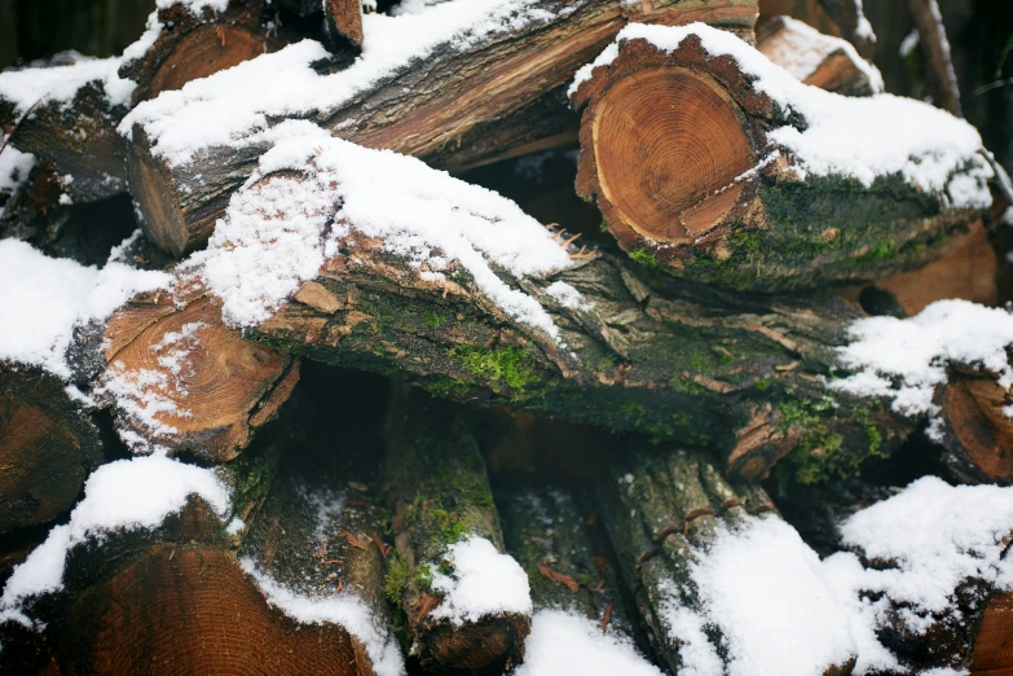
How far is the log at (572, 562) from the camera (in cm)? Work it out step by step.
Edges: (498, 487), (631, 639)
Real size ≈ 19.9 cm
Size in the image = √((631 - 498)² + (639 - 487)²) = 202 px
Focal length ≈ 1200 px
Depth = focal length × real size / size in the image = 1200 × 19.9 / 202 = 118.2 cm
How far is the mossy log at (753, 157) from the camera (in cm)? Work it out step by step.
Edges: (573, 80), (972, 224)
Real size ≈ 36.7 cm
Size in the image = √((972 - 573)² + (224 - 80)²) = 424 px
Depth = focal length × real size / size in the image = 1200 × 36.7 / 424 = 103.9 cm
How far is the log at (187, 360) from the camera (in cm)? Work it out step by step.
Edges: (111, 314), (255, 429)
Real size ≈ 15.5 cm
Size in the image = √((255 - 111)² + (429 - 314)²) = 184 px
Depth = focal length × real size / size in the image = 1200 × 15.5 / 184 = 101.1 cm
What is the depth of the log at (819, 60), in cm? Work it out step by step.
Edges: (756, 32), (882, 87)
Real size ≈ 14.7 cm
Size in the image = √((882 - 756)² + (87 - 32)²) = 137 px
Depth = focal length × real size / size in the image = 1200 × 14.7 / 137 = 128.8 cm
